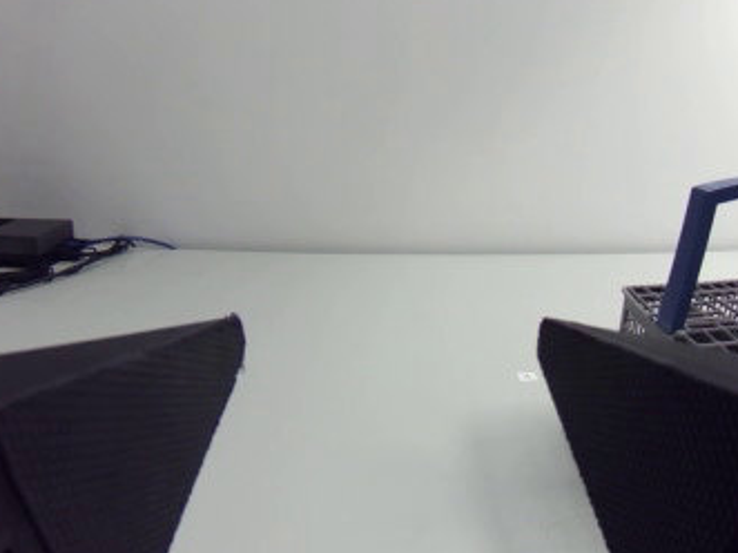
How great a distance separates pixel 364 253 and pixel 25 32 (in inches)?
29.42

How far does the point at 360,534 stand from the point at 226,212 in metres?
0.62

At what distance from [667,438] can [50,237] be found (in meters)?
0.85

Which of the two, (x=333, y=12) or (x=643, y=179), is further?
(x=643, y=179)

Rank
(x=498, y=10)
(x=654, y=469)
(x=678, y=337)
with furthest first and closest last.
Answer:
1. (x=498, y=10)
2. (x=678, y=337)
3. (x=654, y=469)

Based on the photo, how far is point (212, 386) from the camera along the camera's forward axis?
104 mm

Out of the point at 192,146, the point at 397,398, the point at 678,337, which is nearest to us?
the point at 678,337

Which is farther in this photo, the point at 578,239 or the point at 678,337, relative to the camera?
the point at 578,239

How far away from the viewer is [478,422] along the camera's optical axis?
39.3 centimetres

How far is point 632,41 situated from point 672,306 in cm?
63.2

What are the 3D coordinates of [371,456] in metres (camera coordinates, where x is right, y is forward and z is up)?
(0.001, 0.356, -0.133)

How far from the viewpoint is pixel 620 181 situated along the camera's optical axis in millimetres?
770

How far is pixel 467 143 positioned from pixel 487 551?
61.9 cm

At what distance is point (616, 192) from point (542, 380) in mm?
482

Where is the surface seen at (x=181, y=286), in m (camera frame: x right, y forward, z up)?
(-0.255, 0.658, -0.019)

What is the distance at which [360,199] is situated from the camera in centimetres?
79.1

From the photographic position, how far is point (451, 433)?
38.0 centimetres

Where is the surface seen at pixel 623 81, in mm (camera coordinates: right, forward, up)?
(417, 706, 309)

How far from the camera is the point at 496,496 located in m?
0.31

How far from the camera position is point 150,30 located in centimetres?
69.1

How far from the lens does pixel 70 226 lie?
75.7cm

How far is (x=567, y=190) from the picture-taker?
0.78 meters

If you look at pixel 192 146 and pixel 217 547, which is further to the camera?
pixel 192 146
